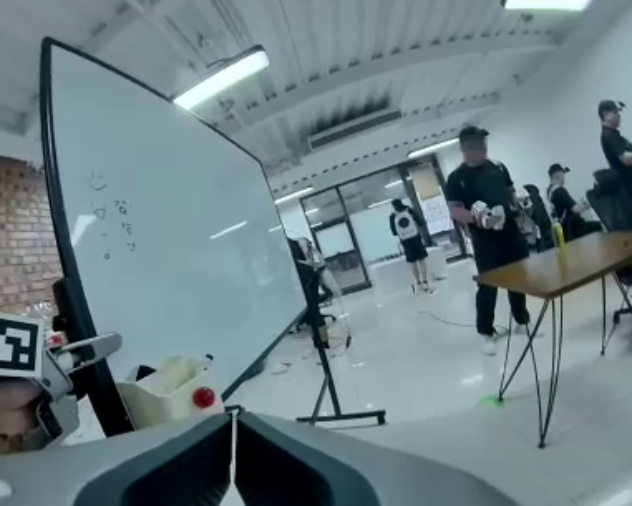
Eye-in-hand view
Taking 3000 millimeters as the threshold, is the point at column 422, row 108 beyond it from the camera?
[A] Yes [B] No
A
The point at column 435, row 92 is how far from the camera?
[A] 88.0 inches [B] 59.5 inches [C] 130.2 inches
C
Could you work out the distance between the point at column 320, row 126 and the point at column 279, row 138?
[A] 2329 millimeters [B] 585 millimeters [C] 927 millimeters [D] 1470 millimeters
B
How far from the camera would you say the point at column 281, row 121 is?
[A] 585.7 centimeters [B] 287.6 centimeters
B
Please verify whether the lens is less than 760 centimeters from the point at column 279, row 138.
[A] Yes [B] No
A
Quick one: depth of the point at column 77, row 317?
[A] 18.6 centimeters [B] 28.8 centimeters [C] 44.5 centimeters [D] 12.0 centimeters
A
